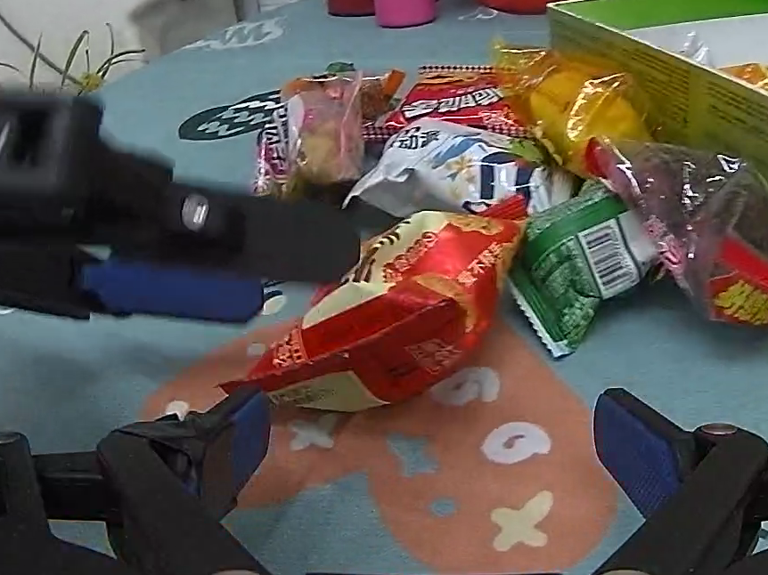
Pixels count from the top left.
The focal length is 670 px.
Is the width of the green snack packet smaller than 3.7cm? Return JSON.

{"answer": false}

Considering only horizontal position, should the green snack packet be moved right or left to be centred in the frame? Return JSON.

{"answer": "left"}

